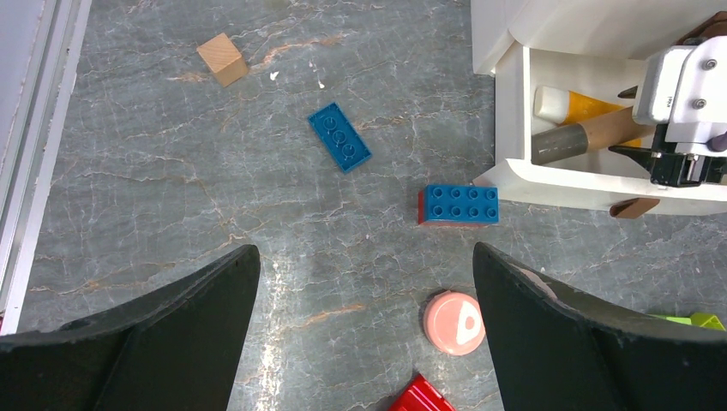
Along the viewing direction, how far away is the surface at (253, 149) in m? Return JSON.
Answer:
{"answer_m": 0.352}
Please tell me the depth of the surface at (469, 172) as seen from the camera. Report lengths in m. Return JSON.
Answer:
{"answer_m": 0.369}
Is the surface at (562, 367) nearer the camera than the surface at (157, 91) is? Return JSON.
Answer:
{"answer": true}
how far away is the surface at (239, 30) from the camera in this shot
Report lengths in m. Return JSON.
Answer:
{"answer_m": 0.370}
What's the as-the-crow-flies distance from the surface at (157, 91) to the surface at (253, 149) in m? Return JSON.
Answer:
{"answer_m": 0.109}
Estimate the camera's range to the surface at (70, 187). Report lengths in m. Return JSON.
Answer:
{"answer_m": 0.331}
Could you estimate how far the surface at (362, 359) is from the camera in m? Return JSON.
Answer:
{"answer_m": 0.331}
